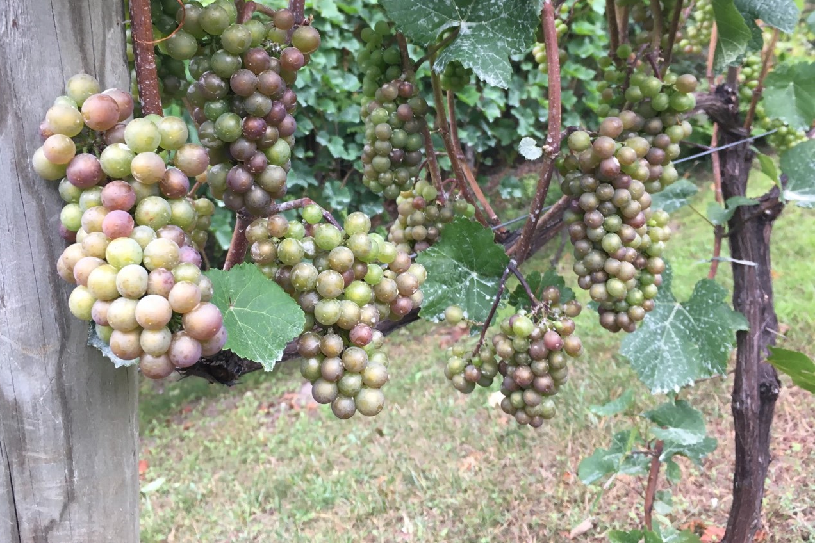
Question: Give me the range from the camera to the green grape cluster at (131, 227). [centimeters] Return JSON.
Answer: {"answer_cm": 35.1}

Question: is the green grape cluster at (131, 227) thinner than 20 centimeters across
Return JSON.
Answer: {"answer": true}

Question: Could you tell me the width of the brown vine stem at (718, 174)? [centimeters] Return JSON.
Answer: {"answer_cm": 0.8}

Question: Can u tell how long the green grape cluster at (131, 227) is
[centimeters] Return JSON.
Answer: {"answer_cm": 14.8}

